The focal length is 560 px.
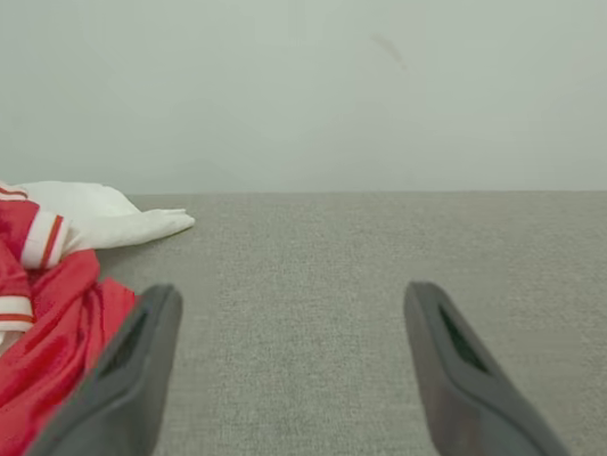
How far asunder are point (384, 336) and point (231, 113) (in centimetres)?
41.0

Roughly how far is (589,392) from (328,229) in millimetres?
185

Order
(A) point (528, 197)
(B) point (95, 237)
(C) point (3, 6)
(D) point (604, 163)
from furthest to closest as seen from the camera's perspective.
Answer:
(D) point (604, 163)
(C) point (3, 6)
(A) point (528, 197)
(B) point (95, 237)

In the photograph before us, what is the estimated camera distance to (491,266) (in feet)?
1.095

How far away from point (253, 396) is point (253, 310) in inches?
2.39

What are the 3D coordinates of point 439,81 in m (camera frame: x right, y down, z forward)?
(0.147, -0.159, 0.624)

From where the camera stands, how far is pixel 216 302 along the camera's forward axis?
30.1 cm

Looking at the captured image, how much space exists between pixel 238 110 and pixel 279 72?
0.060 m

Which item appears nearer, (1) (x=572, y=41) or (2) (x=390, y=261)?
(2) (x=390, y=261)

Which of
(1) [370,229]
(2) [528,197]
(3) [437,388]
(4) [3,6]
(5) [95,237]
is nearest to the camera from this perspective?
(3) [437,388]

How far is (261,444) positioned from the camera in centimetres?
21.9

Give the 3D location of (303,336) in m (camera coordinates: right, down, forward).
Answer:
(0.000, 0.054, 0.274)

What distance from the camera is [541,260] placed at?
0.340 metres

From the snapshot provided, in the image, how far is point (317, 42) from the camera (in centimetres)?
59.8

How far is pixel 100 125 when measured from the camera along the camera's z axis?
61.8 cm

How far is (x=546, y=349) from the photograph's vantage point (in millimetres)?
268

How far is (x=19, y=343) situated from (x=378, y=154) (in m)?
0.486

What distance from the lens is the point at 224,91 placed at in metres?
0.612

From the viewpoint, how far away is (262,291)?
308 mm

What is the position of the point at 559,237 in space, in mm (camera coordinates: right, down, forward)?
(167, 7, 369)

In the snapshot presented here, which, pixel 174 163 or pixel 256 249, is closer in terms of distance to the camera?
pixel 256 249

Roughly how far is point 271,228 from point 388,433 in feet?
0.608
